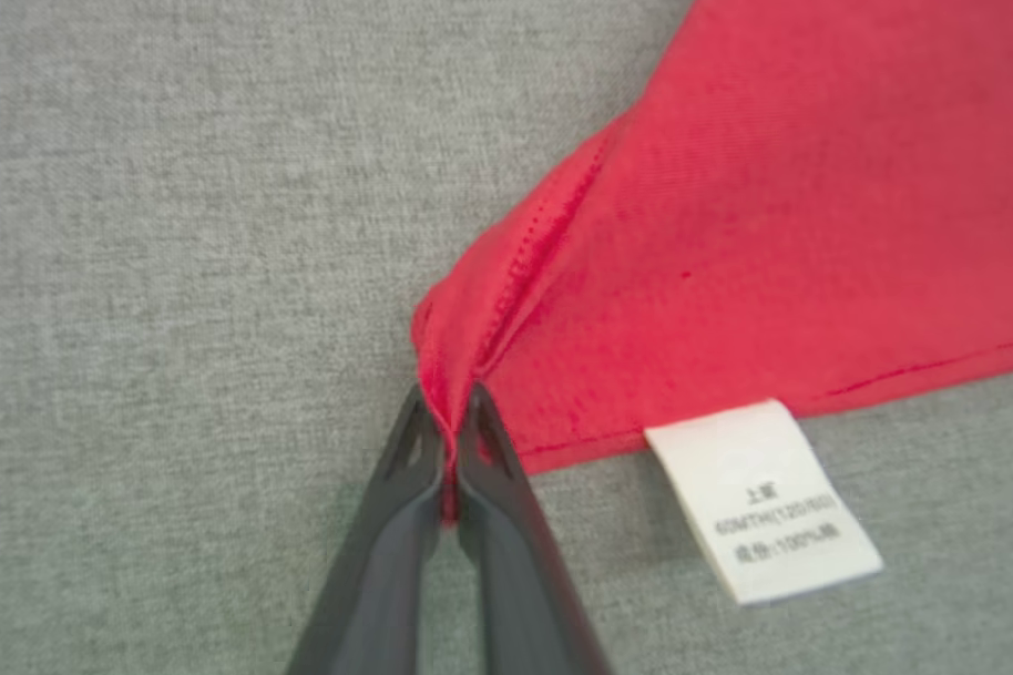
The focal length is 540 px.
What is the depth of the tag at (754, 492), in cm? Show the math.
Real span ~ 3.5 cm
Opposite edges: (708, 416), (814, 590)
Apparent span = sqrt((814 - 708)**2 + (590 - 416)**2) = 204 px
Distance = focal length * real span / apparent span = 540 * 3.5 / 204 = 9.3 cm
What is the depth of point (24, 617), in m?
0.09
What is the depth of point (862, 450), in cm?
11.2
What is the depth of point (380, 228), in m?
0.10
